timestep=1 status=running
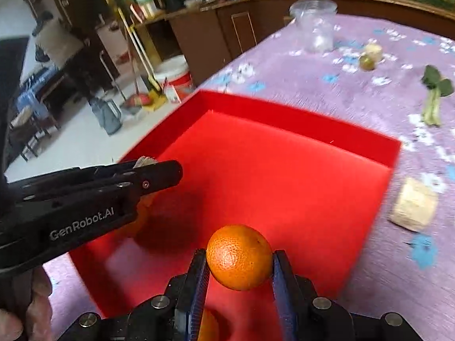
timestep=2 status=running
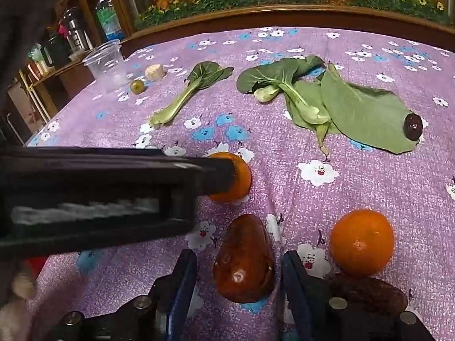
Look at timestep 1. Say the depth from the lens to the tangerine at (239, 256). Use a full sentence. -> From where the picture was taken, the tangerine at (239, 256) is about 10.5 centimeters away.
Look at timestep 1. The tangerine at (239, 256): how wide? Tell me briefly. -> The tangerine at (239, 256) is approximately 3.1 centimeters in width.
